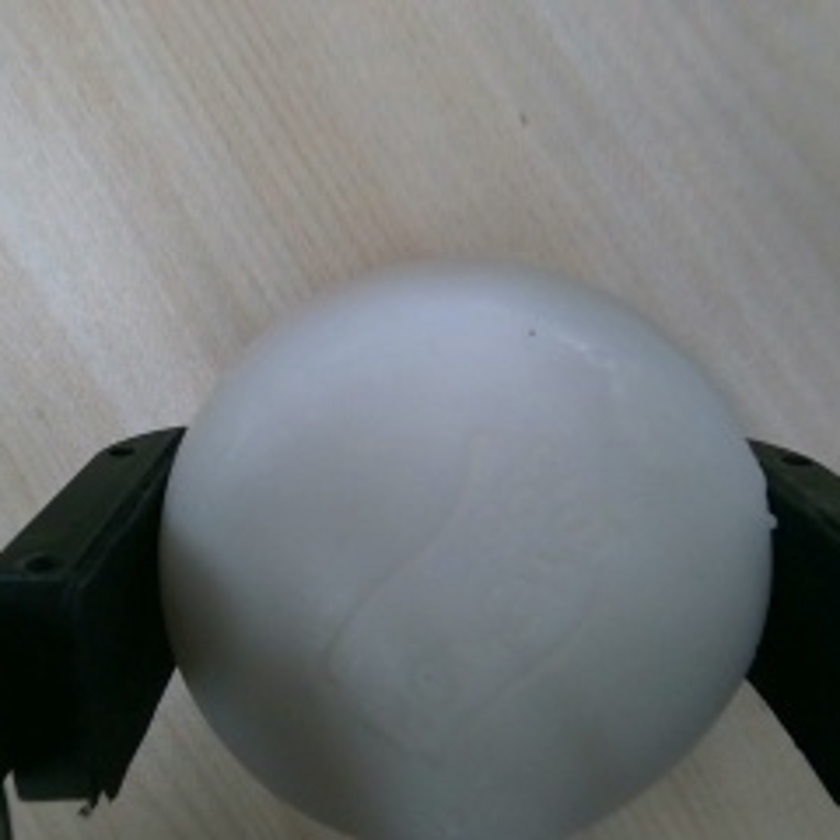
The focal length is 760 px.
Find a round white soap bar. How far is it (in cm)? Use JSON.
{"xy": [467, 537], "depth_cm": 7.0}
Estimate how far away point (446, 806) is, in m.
0.07
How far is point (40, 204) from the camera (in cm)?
12.7
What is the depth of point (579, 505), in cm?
7.0
